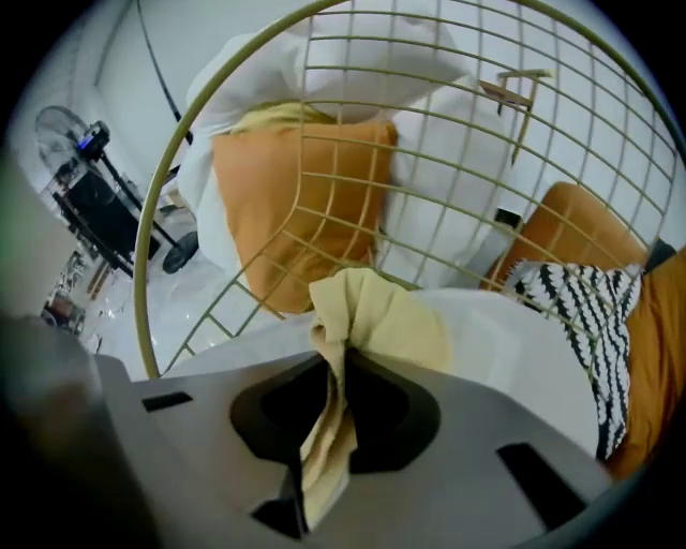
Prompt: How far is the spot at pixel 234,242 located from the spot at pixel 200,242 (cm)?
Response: My estimate is 19.7 cm.

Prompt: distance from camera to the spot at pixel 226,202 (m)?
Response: It's about 0.303 m away.

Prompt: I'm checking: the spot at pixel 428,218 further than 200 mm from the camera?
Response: Yes

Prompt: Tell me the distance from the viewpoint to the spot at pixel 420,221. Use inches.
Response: I'd estimate 14.2 in.

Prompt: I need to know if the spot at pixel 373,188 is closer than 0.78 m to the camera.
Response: Yes

